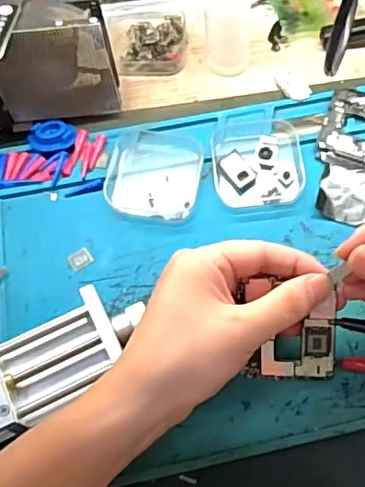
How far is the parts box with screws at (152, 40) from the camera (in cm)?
46.2
